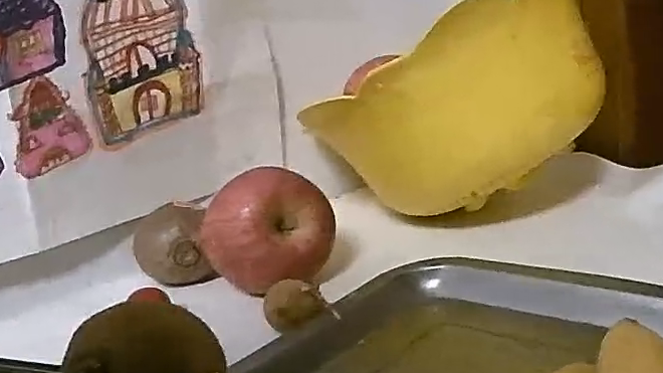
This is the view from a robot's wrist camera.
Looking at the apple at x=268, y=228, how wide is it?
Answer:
6.9 cm
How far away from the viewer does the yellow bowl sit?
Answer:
38.5 cm
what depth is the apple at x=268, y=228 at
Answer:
39.5 cm
